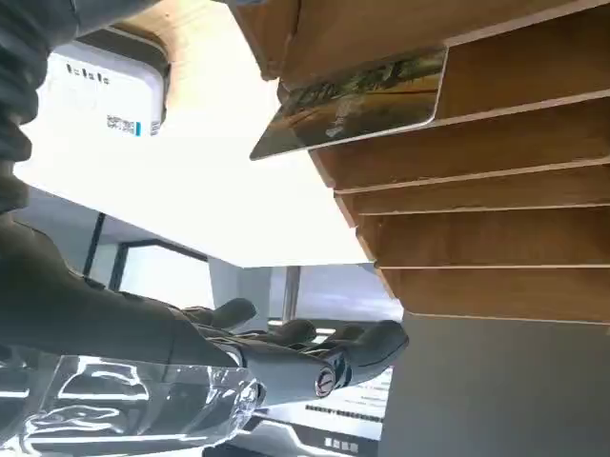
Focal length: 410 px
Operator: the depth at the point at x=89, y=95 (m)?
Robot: 0.261 metres
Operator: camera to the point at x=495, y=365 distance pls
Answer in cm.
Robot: 30.9 centimetres
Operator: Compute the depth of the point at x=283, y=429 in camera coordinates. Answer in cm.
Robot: 737.8 centimetres
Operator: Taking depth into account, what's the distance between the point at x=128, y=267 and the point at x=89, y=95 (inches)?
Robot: 147.3 inches
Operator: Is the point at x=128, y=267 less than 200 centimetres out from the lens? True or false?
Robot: false
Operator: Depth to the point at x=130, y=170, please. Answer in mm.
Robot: 437 millimetres
